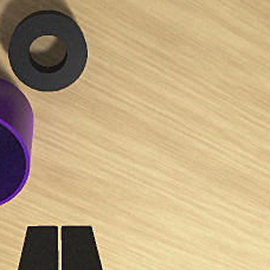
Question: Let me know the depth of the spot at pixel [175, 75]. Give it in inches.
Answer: 14.6 in

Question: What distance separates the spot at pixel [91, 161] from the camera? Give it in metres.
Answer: 0.394 m

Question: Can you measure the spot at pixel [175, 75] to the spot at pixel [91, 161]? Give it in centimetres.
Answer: 11.4 cm

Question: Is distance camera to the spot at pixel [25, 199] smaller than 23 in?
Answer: Yes

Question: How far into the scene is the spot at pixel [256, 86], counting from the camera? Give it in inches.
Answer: 15.4 in

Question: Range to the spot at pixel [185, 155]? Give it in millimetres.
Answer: 411 mm

